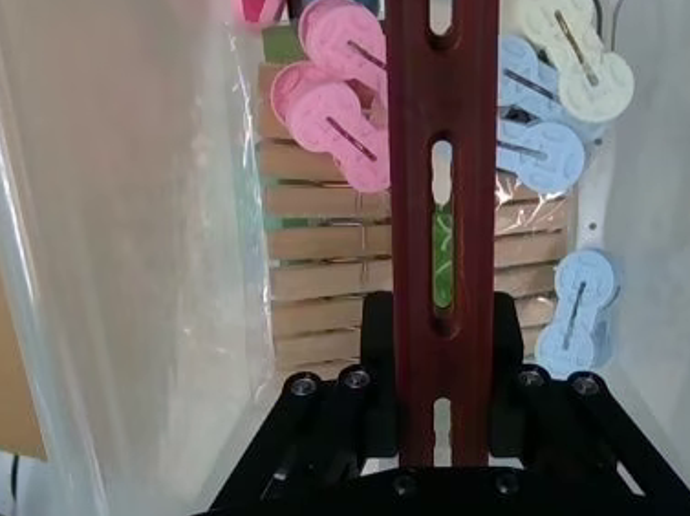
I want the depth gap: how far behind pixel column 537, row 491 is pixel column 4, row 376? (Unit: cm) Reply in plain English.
Along the optical axis, pixel column 4, row 376 is offset behind pixel column 537, row 491 by 39.7 cm.
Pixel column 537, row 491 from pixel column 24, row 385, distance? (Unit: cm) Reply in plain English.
The distance of pixel column 537, row 491 from pixel column 24, row 385 is about 47.5 cm.
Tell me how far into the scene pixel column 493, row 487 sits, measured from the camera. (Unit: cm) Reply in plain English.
Pixel column 493, row 487 is at a depth of 12.1 cm.
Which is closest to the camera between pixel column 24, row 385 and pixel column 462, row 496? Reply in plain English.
Out of pixel column 24, row 385 and pixel column 462, row 496, closest to the camera is pixel column 462, row 496.
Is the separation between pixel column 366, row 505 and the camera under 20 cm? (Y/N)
Y.
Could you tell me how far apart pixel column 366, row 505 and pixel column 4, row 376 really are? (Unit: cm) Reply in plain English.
The segment joining pixel column 366, row 505 and pixel column 4, row 376 has a length of 46.6 cm.
